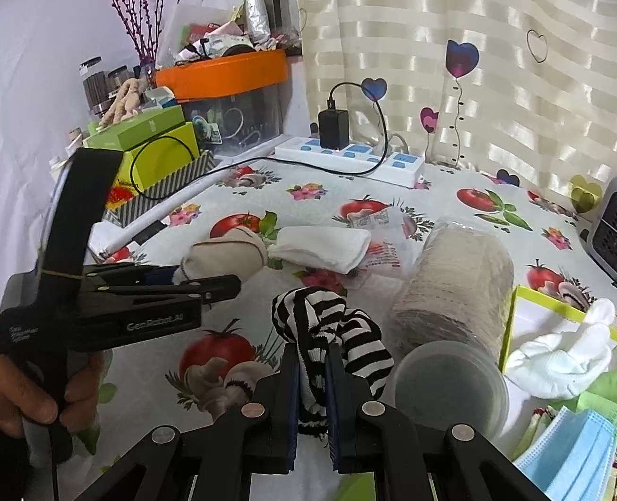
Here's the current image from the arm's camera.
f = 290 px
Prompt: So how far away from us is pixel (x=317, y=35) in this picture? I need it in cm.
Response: approx. 45.9 cm

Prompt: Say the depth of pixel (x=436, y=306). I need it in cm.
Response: approx. 16.5 cm

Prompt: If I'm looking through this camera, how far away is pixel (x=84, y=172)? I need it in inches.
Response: approx. 4.1 in

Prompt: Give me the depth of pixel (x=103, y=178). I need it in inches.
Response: approx. 4.4 in

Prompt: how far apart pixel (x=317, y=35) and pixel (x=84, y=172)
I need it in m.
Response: approx. 0.541 m

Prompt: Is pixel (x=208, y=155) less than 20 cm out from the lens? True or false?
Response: false

